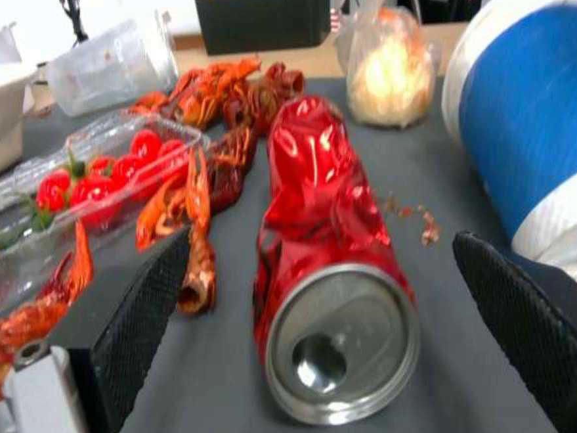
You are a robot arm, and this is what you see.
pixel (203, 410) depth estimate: 132 millimetres
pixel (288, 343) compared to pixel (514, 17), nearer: pixel (288, 343)
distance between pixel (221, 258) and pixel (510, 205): 159 millimetres
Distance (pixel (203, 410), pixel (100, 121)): 342 millimetres
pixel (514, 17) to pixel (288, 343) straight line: 183 millimetres
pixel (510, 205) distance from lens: 152 millimetres
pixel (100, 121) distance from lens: 381 millimetres
